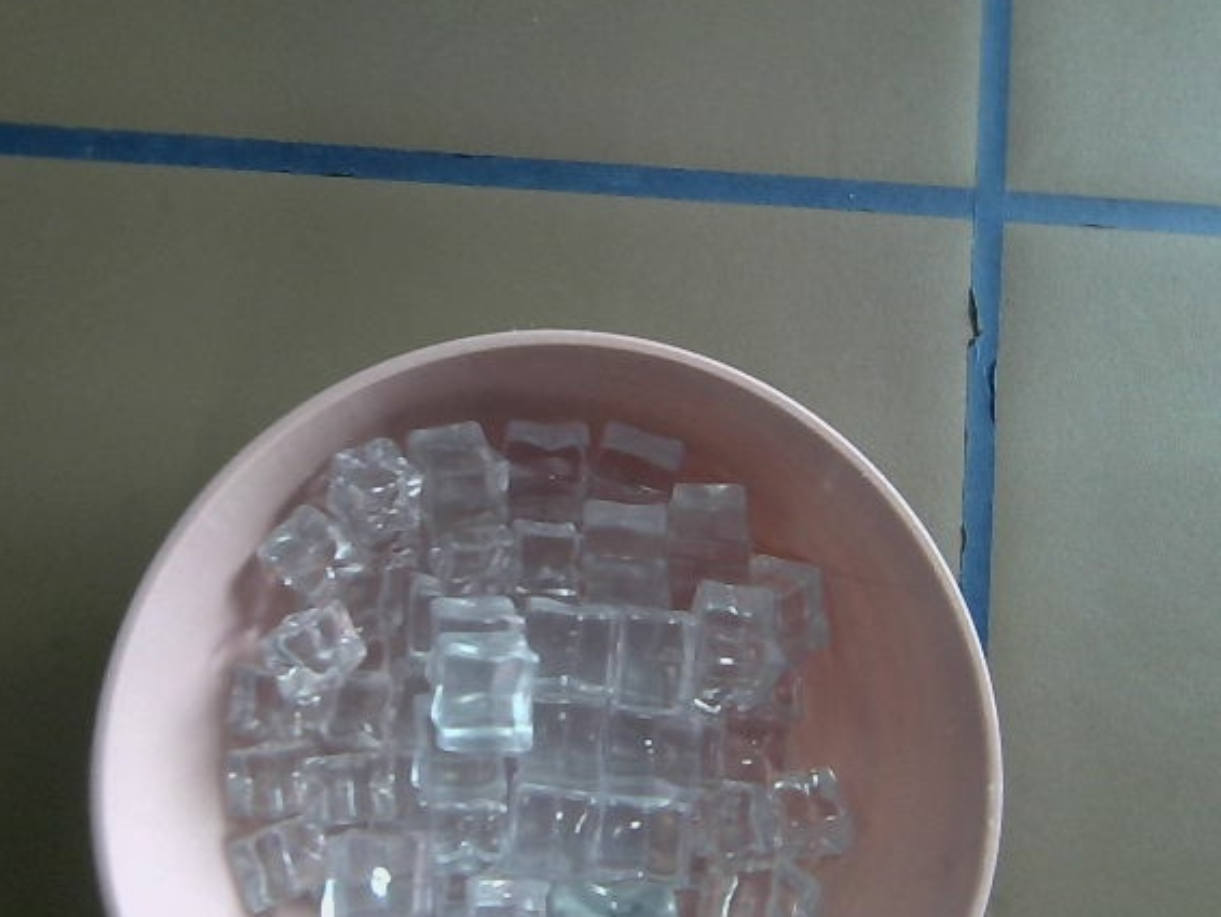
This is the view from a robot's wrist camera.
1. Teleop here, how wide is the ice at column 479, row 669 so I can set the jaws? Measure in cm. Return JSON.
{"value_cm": 2.6}
